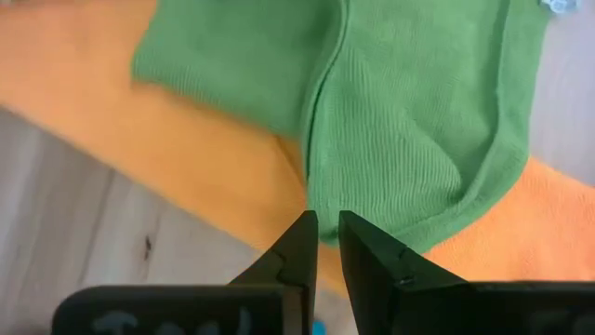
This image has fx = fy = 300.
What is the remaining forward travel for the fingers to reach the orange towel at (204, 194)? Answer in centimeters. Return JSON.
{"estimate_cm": 3.4}

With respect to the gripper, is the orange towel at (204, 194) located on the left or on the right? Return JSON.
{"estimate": "left"}

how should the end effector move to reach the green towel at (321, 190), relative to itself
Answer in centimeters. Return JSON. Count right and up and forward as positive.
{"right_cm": -0.1, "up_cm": 0.1, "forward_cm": 2.4}

